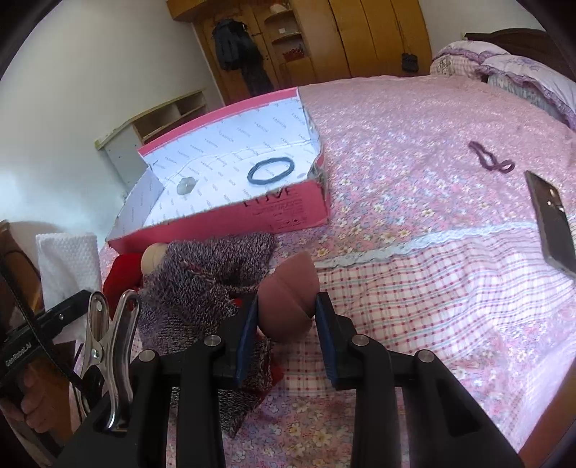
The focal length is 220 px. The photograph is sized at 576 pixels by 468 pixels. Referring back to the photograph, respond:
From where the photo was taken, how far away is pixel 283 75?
2366 millimetres

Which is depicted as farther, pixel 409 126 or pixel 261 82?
pixel 261 82

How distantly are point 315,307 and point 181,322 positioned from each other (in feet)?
0.274

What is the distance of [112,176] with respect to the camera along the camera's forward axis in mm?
1159

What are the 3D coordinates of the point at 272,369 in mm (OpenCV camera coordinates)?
(-10, 77, 118)

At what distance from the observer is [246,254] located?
175 mm

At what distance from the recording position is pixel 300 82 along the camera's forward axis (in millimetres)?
2344

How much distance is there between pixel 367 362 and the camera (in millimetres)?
65

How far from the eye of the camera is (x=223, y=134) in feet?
0.902

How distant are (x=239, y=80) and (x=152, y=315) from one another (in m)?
3.599

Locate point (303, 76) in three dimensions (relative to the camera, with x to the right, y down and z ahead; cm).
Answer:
(19.1, -211.7, 226.6)

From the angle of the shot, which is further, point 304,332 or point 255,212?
point 255,212

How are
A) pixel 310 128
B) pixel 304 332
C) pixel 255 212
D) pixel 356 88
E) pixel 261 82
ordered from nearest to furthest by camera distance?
pixel 304 332 → pixel 255 212 → pixel 310 128 → pixel 356 88 → pixel 261 82

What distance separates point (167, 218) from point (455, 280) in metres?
0.333

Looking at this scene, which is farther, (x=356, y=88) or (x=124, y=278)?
(x=356, y=88)

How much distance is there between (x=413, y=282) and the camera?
0.444 ft

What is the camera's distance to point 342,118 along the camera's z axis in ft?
1.265

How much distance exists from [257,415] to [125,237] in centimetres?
22.4

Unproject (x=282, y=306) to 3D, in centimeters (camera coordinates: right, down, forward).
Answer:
(-0.3, 3.3, 10.9)

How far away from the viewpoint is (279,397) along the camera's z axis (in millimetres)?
118

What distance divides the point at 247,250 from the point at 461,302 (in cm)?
16.6

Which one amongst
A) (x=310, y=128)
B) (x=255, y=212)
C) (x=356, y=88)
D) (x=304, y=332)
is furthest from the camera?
(x=356, y=88)

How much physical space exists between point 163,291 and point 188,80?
299.9 centimetres
